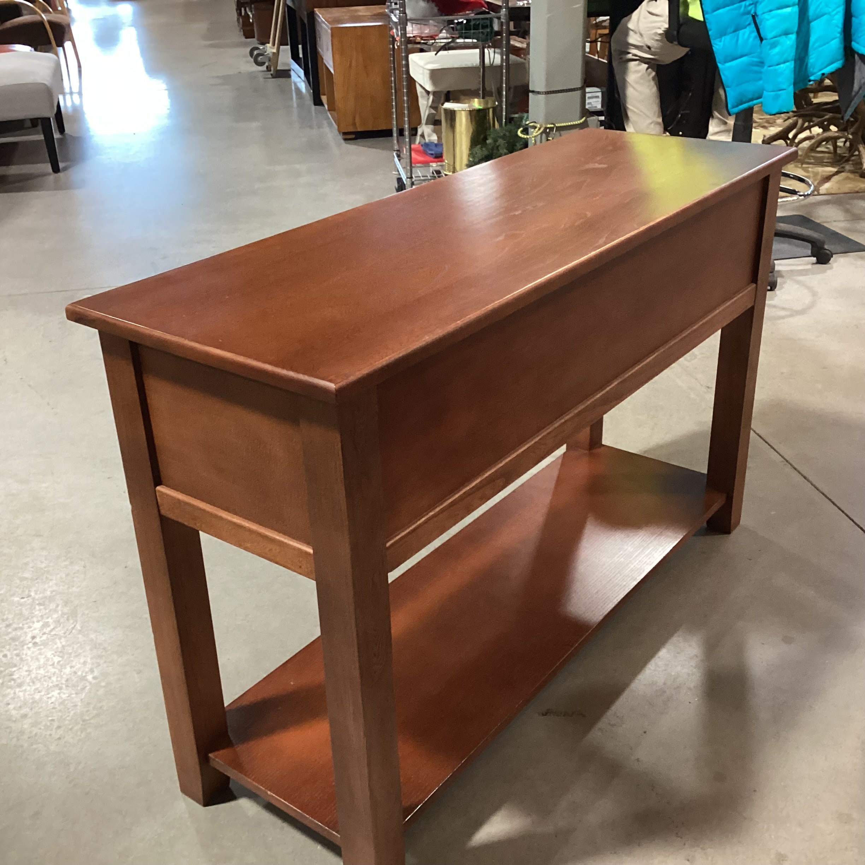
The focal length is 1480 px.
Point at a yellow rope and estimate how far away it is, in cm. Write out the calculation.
Position in the image: (544, 128)
Endpoints: (516, 133), (585, 121)
Apparent span = sqrt((585 - 516)^2 + (133 - 121)^2) = 70 px
Physical span: about 21.0 cm
Depth = focal length * physical span / apparent span = 1480 * 21.0 / 70 = 444.0 cm
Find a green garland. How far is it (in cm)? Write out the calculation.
Position in the image: (499, 143)
Endpoints: (467, 166), (525, 121)
Apparent span = sqrt((525 - 467)^2 + (166 - 121)^2) = 73 px
Physical span: about 22.4 cm
Depth = focal length * physical span / apparent span = 1480 * 22.4 / 73 = 454.1 cm
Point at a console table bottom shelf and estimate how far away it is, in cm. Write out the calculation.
Position in the image: (477, 626)
Endpoints: (259, 792), (691, 470)
Apparent span = sqrt((691 - 259)^2 + (792 - 470)^2) = 539 px
Physical span: about 87.0 cm
Depth = focal length * physical span / apparent span = 1480 * 87.0 / 539 = 238.9 cm
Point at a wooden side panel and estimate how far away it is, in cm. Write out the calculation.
Position in the image: (555, 354)
Endpoints: (384, 471), (760, 217)
Apparent span = sqrt((760 - 384)^2 + (471 - 217)^2) = 454 px
Physical span: about 60.6 cm
Depth = focal length * physical span / apparent span = 1480 * 60.6 / 454 = 197.6 cm
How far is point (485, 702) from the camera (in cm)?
220.3
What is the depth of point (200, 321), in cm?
178.6
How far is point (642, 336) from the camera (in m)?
2.182
